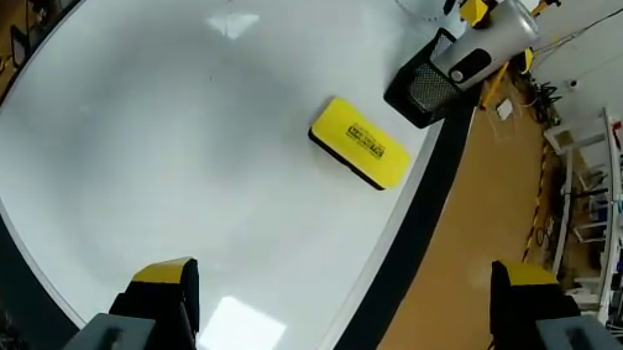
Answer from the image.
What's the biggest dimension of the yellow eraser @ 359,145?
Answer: It's 109 mm long.
